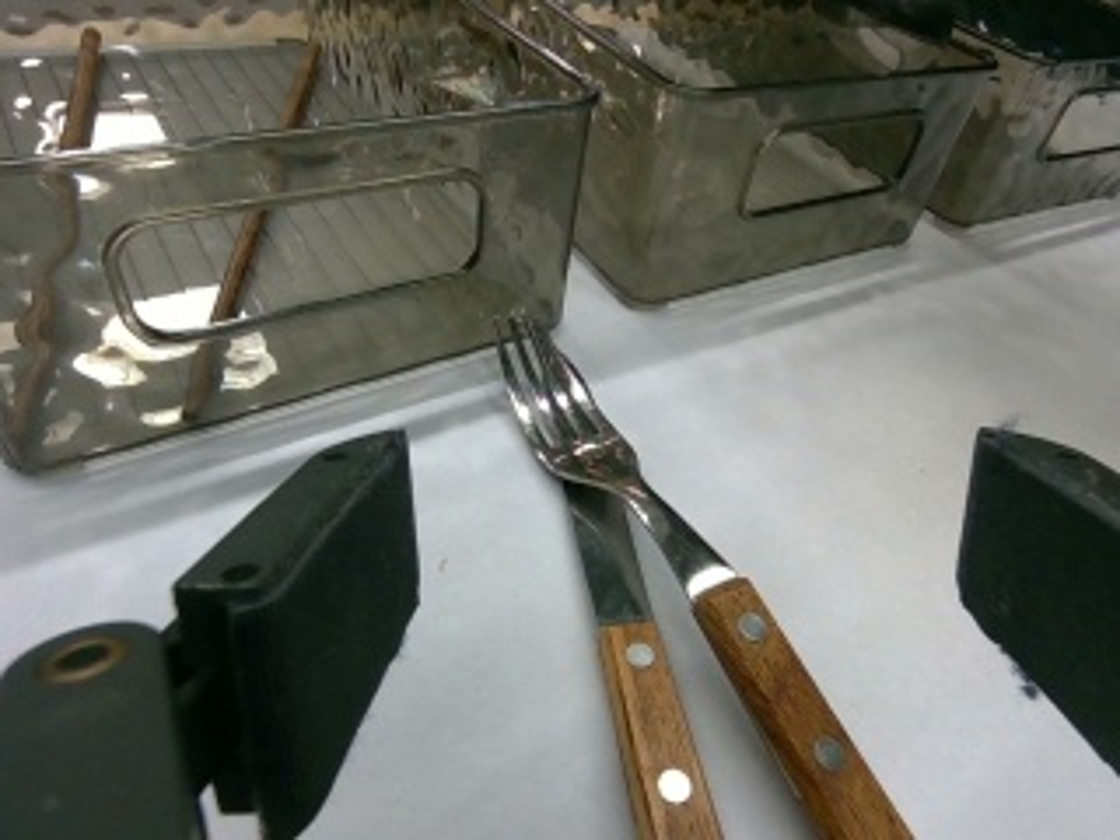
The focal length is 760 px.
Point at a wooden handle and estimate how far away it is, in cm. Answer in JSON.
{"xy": [848, 806], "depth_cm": 13.6}
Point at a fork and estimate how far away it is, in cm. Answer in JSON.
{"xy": [582, 446], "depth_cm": 20.7}
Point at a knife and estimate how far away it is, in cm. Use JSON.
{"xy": [652, 733], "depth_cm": 14.6}
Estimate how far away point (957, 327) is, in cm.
29.0
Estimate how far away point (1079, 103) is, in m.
0.327
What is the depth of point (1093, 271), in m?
0.344
